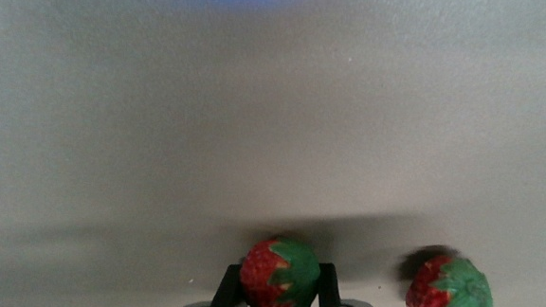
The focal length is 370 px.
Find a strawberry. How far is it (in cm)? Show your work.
Location: (278, 279)
Opposite edges: (240, 281), (318, 281)
Size in pixels = 318 - 240 = 78 px
Actual size ≈ 3.0 cm
Distance = focal length * actual size / size in pixels = 370 * 3.0 / 78 = 14.2 cm
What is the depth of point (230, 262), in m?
0.16
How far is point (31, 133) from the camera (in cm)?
13.1
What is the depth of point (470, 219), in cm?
15.2
